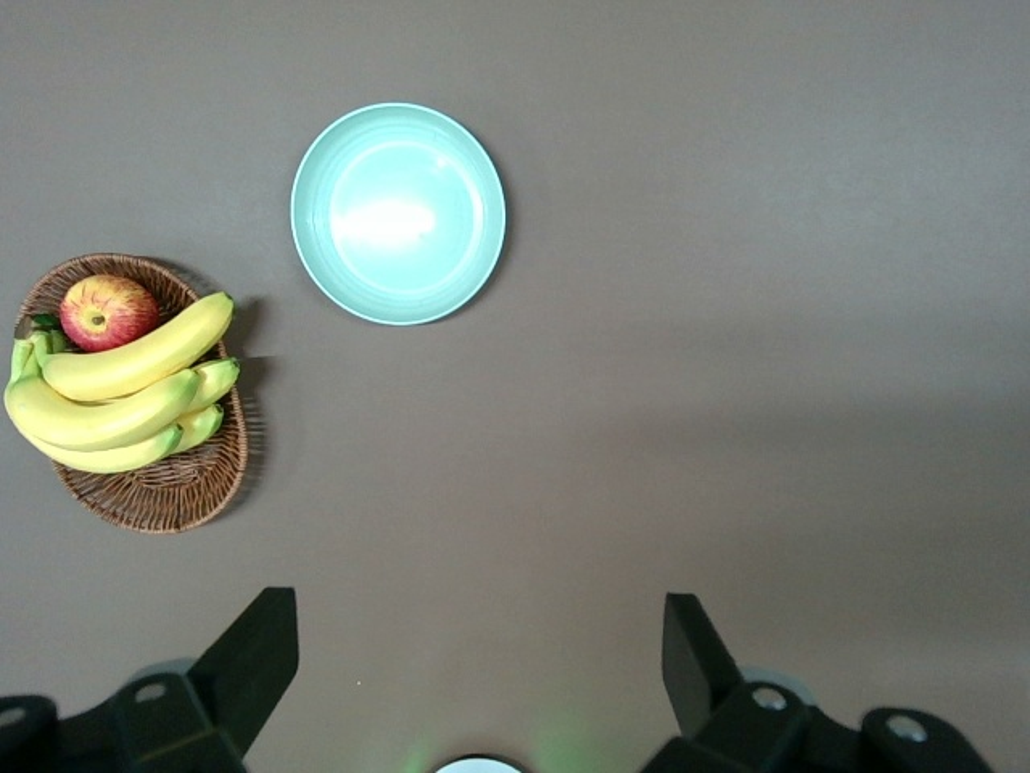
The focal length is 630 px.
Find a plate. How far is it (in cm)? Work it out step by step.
Location: (398, 197)
Opposite edges: (398, 103), (398, 324)
Size in the image = 324 − 103 = 221 px
Physical size ≈ 19.8 cm
Depth = focal length × physical size / size in the image = 630 × 19.8 / 221 = 56.4 cm
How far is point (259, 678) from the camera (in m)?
0.130
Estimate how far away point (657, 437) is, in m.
0.638
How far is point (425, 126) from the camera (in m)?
0.567
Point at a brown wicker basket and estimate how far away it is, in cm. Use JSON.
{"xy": [173, 495], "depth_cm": 64.4}
